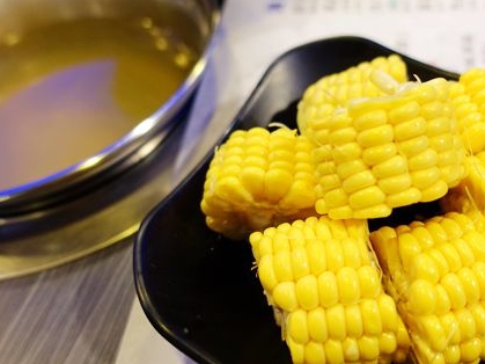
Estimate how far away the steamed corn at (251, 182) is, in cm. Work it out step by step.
Opposite edges: (203, 183), (316, 183)
Real size ~ 4.5 cm
Apparent size = 316 - 203 = 113 px
Focal length ~ 500 px
Distance from the camera = focal length * real size / apparent size = 500 * 4.5 / 113 = 19.9 cm
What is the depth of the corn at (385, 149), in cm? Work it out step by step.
Opposite edges: (316, 176), (461, 135)
Real size ~ 5.0 cm
Apparent size = sqrt((461 - 316)**2 + (176 - 135)**2) = 151 px
Distance from the camera = focal length * real size / apparent size = 500 * 5.0 / 151 = 16.6 cm
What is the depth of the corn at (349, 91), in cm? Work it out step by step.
Opposite edges: (296, 115), (405, 63)
Real size ~ 5.2 cm
Apparent size = sqrt((405 - 296)**2 + (115 - 63)**2) = 121 px
Distance from the camera = focal length * real size / apparent size = 500 * 5.2 / 121 = 21.5 cm
